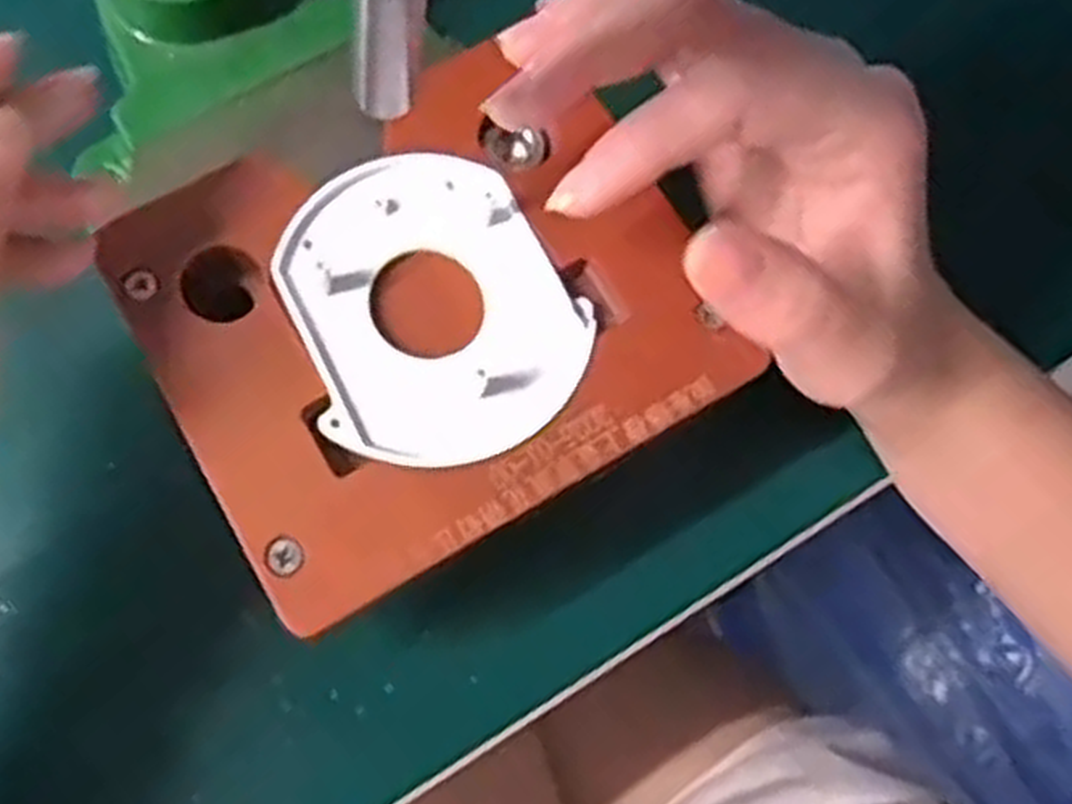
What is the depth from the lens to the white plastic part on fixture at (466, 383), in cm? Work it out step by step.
Edges: (285, 310), (593, 310)
True size across the view ≈ 6.7 cm
Size in pixels = 593 - 285 = 308 px
Focal length ≈ 1120 px
Depth = focal length · true size / size in pixels = 1120 · 6.7 / 308 = 24.4 cm
